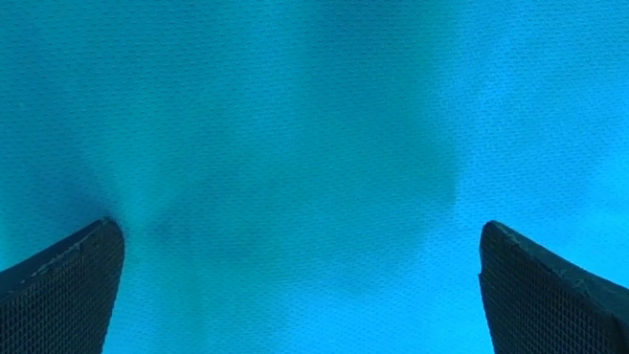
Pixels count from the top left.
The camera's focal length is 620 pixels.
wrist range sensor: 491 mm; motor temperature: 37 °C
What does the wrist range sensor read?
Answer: 491 mm
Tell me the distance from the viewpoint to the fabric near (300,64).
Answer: 138 millimetres
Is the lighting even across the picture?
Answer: No, brighter towards the right
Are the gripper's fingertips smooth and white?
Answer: No, they are dark and textured.
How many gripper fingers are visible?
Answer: Two gripper fingers are visible.
